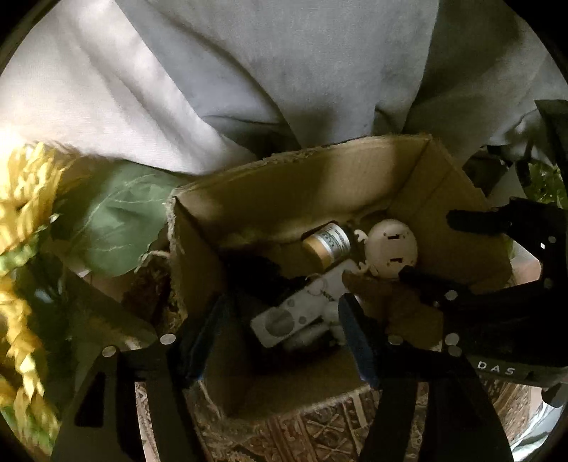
### Looking at this photo, is the spot at pixel (205, 329) or the spot at pixel (151, 171) farther from where the picture was taken?
spot at pixel (151, 171)

### Looking at this photo, is the spot at pixel (139, 236) or the spot at pixel (233, 84) farther from where the picture was taken?
spot at pixel (233, 84)

### Looking at this photo, is the spot at pixel (440, 101) or the spot at pixel (283, 267) farther from where the picture was taken?
spot at pixel (283, 267)

